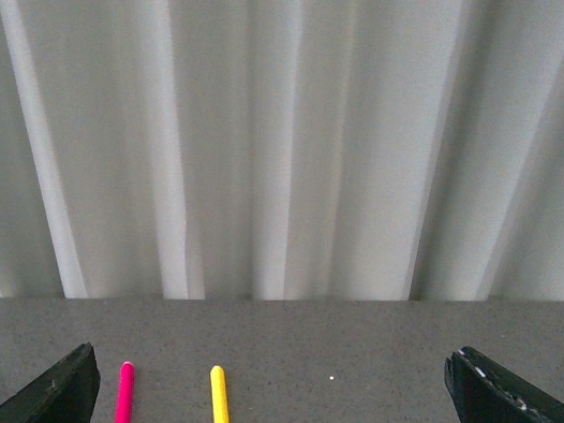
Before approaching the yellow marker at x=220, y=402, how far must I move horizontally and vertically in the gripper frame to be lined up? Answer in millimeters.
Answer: Left: 20 millimeters, down: 286 millimeters.
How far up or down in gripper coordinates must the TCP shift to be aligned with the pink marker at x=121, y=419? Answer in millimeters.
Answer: Down: 290 millimeters.
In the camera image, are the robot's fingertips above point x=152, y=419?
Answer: Yes.
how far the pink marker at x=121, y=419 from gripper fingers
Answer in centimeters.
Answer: ~38.6 centimeters.
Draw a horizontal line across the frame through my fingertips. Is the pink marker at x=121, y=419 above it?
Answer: No.
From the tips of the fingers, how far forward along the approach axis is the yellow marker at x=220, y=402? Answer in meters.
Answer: ~0.244 meters.
